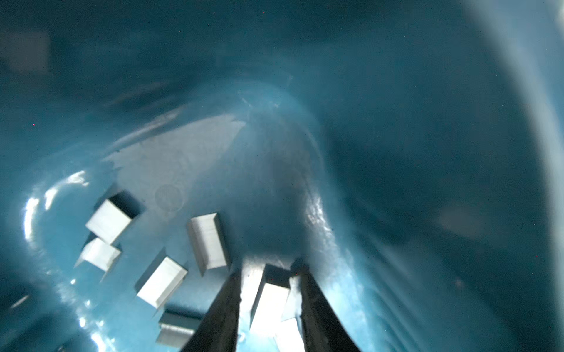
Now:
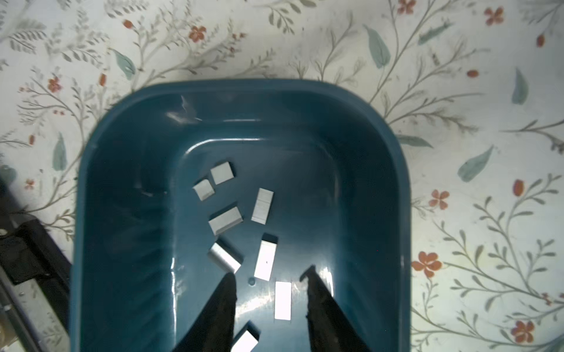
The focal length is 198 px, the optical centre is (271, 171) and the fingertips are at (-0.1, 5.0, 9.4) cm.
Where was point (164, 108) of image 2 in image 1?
out of view
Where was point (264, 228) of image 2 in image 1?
[227, 269]
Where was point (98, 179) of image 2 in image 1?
out of view
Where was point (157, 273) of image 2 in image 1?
out of view
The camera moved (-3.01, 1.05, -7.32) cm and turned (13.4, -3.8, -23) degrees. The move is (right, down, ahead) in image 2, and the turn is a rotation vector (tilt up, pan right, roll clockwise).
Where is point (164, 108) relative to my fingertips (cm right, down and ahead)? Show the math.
Same point in image 1: out of view, so can't triangulate
Depth ≈ 12.0 cm
Right of the camera ≈ -6.4 cm
Down from the camera ≈ -3.6 cm
Offset = (right, down, depth) - fingertips = (-6.4, -3.6, 12.0) - (-0.1, 5.0, 9.4) = (-6.3, -8.6, 2.6) cm
Between the fingers? no
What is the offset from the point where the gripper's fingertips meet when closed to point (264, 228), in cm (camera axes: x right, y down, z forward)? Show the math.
Same point in image 1: (227, 269)
Lens distortion: small
Without the rotation = (227, 269) rotated by (-13.4, 3.8, 23) degrees = (186, 304)
Shift in x = 186 - 264 = -78 px
Pixels from centre = 186 - 271 = -85 px
Depth = (focal length * move right - pixels from centre * move ahead) / shift = (198 * (-3.01) - (-85) * (-7.32)) / (-78) = (-595.98 - 622.2) / (-78) = -1218.18 / (-78) = 15.6 cm
Right of the camera ≈ -0.6 cm
Down from the camera ≈ 4.2 cm
Offset = (right, down, depth) - fingertips = (-0.6, 4.2, 15.6) - (-0.1, 5.0, 9.4) = (-0.5, -0.8, 6.2) cm
Between the fingers? no
